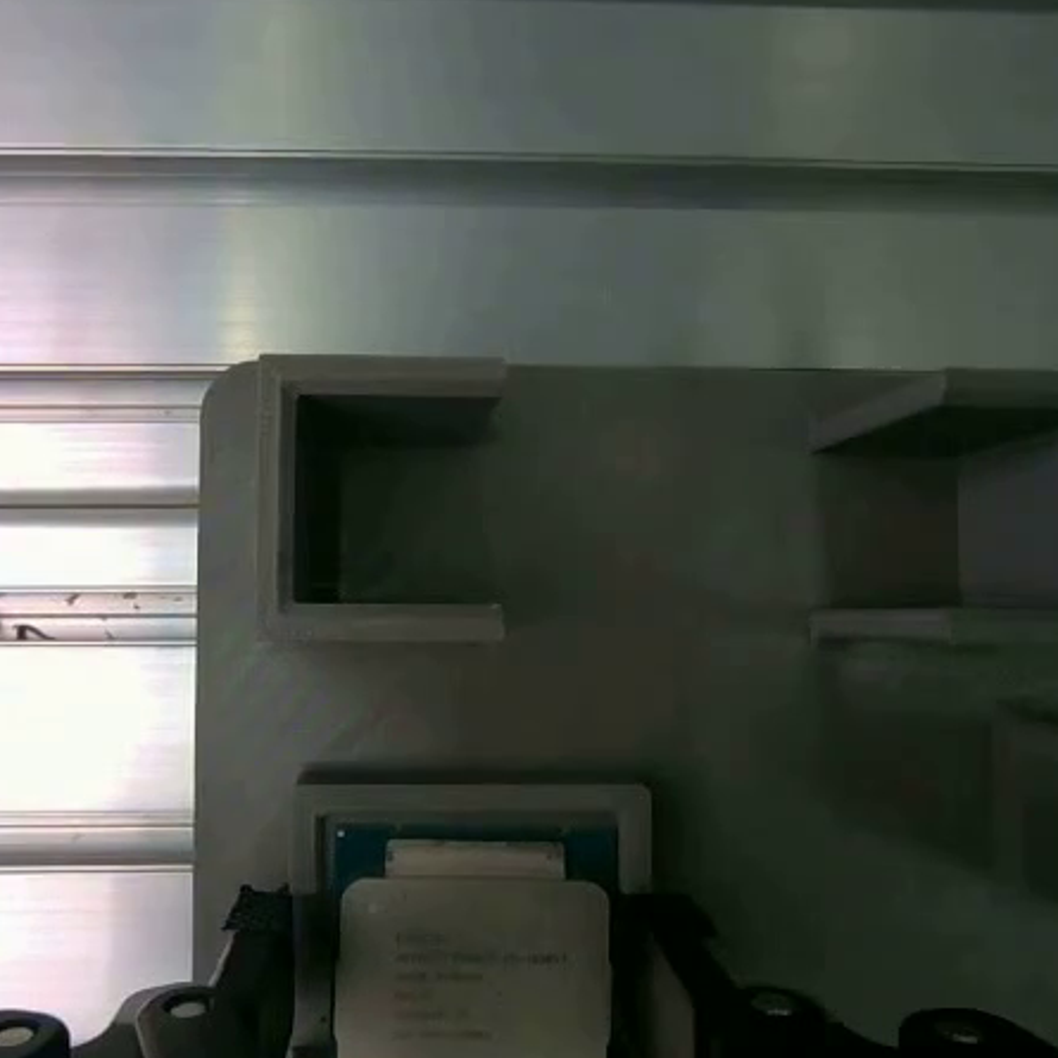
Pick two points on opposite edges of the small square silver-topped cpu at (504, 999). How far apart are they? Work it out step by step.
Actual span ≈ 4.3 cm
Edges: (336, 999), (609, 999)
Apparent span = 609 − 336 = 273 px
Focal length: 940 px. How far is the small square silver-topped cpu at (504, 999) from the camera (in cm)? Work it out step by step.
Distance from the camera = focal length × actual span / apparent span = 940 × 4.3 / 273 = 14.8 cm
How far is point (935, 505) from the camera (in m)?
0.167
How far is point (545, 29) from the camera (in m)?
0.174
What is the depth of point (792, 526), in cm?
16.6
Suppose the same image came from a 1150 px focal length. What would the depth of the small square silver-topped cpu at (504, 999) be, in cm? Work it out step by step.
Distance from the camera = focal length × actual span / apparent span = 1150 × 4.3 / 273 = 18.1 cm
